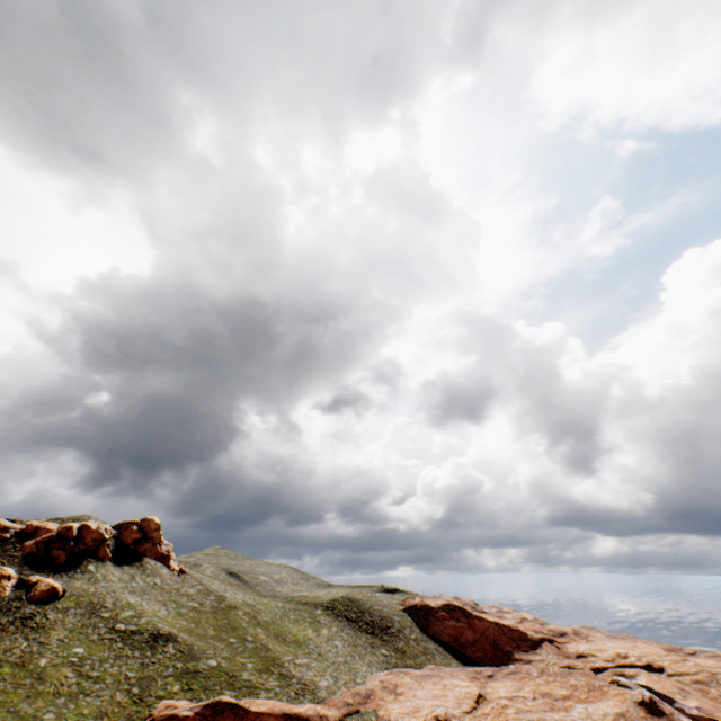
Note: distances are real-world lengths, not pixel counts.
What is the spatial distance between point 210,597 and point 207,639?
13.1 metres

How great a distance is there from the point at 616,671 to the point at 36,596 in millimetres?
78871

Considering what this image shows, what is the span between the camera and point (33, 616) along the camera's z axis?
4253 cm

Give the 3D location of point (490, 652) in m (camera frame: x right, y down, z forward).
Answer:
(22.92, 51.49, 63.50)

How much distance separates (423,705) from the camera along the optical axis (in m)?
42.2

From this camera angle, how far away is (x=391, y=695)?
45.4m

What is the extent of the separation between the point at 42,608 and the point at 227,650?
22944 millimetres

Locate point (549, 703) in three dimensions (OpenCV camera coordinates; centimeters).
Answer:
(2352, 4276, 4494)

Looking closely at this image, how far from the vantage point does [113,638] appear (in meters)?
43.4

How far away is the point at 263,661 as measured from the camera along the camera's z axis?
46.7m

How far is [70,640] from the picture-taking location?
135ft

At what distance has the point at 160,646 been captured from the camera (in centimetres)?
4422

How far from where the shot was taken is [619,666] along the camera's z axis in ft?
190

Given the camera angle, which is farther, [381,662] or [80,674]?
[381,662]

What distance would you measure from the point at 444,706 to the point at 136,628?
38627 mm

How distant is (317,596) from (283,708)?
139ft

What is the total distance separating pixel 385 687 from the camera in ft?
152

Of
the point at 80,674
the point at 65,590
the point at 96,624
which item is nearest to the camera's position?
the point at 80,674

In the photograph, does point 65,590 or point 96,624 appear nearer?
point 96,624

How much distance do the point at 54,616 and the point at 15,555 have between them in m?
15.4

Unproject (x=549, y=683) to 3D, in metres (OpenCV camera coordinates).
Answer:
(25.73, 44.01, 49.16)

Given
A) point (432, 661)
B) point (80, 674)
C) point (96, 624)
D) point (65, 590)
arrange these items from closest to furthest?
point (80, 674)
point (96, 624)
point (65, 590)
point (432, 661)
